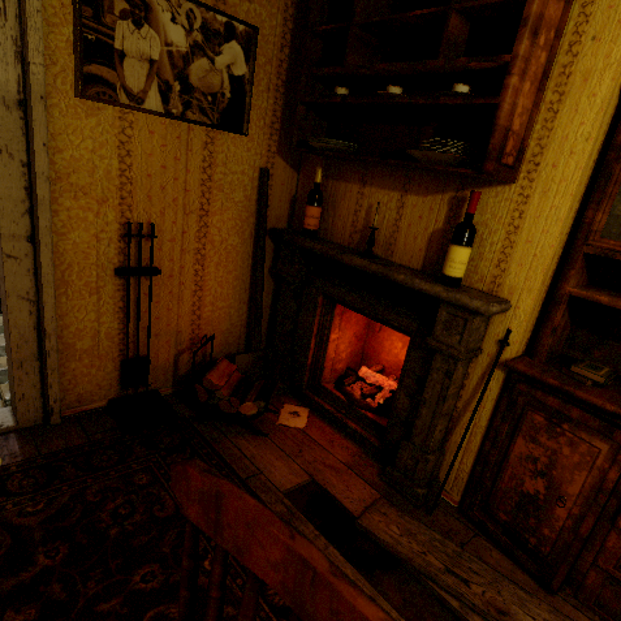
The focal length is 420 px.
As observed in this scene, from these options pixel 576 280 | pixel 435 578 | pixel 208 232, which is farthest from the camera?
pixel 208 232

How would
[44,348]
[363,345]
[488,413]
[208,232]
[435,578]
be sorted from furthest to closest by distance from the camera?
1. [363,345]
2. [208,232]
3. [44,348]
4. [488,413]
5. [435,578]

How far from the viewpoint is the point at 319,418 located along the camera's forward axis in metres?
3.01

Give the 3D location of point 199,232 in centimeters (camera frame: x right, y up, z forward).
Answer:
(-72, 50, 274)

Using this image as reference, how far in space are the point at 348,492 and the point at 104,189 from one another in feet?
7.05

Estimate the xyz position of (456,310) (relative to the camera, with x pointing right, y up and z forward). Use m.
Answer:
(0.73, -0.01, 2.08)

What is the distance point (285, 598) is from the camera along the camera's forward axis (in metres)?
0.65

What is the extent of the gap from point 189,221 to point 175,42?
95 centimetres

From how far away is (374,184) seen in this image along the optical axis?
261cm

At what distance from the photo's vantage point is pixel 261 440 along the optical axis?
2.65 metres

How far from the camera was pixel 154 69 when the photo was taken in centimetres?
226

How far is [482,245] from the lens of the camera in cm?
213

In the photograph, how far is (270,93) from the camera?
9.02ft

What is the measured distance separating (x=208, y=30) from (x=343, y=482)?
8.73 feet

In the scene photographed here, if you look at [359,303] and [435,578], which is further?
[359,303]

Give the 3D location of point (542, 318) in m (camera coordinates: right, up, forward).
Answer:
(1.21, -0.05, 2.15)

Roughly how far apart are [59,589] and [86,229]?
1694mm

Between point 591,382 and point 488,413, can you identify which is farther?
point 488,413

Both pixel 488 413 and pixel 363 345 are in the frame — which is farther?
pixel 363 345

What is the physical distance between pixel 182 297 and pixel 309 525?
1.63 m

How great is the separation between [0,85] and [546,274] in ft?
8.52

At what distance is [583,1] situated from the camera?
1.75 metres

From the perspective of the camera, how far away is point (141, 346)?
8.98 feet
